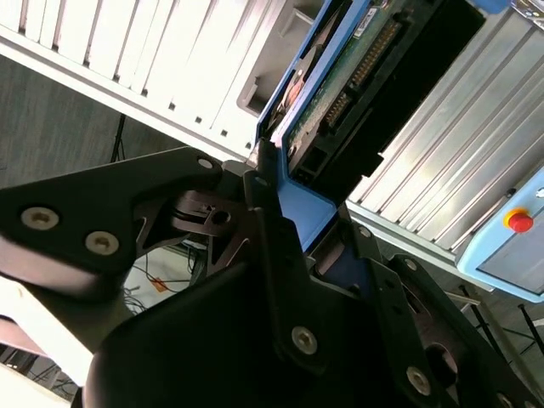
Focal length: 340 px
lens-to-pixel (36,39) distance	42.0 centimeters
camera range to pixel (192,129)	48.1 centimeters
estimated depth of pixel (506,90)	44.7 centimeters
closer one (pixel (287,333), pixel (75,166))	pixel (287,333)
lens-to-pixel (437,303) distance	10.6 centimeters
range pixel (36,39) to pixel (183,229)	46.6 centimeters
camera-to-pixel (183,229) distance	10.6 centimeters
pixel (75,166) ↔ pixel (192,129) distance	118.2 centimeters
